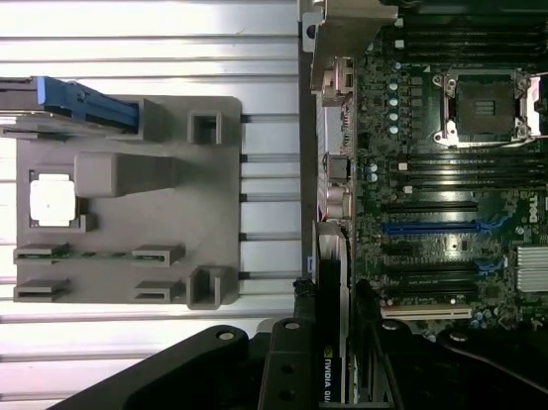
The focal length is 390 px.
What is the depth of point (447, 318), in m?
0.374
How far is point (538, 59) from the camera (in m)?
0.378
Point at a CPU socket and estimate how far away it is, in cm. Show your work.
Location: (488, 103)
Edges: (443, 108), (534, 108)
Size in pixels = 534 − 443 = 91 px
Actual size ≈ 8.8 cm
Distance = focal length × actual size / size in pixels = 390 × 8.8 / 91 = 37.7 cm
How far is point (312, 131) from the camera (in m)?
0.376
